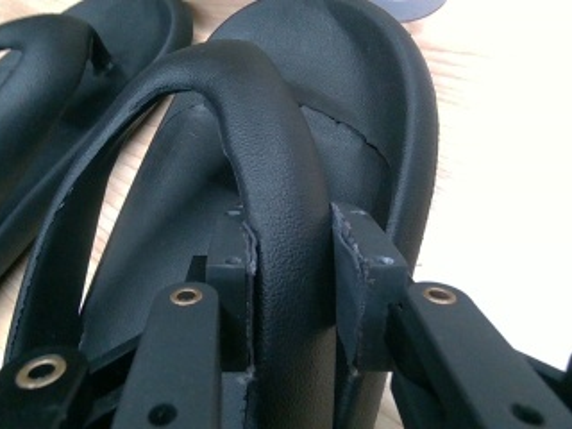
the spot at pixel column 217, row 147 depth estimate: 16.4 centimetres
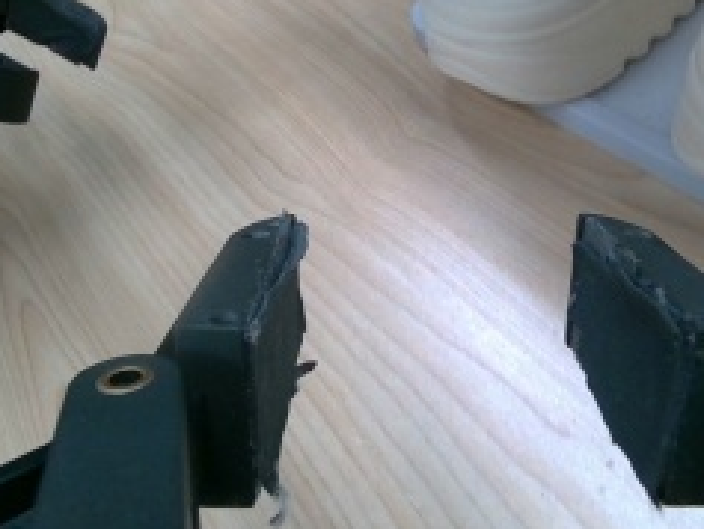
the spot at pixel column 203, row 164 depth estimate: 31.7 centimetres
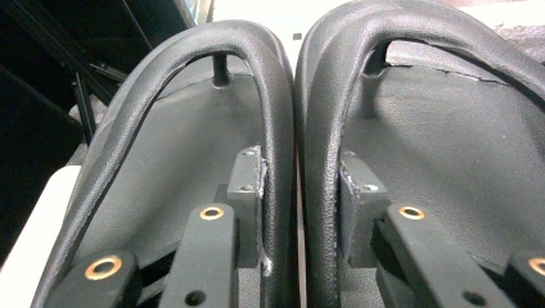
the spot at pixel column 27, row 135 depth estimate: 103.8 centimetres
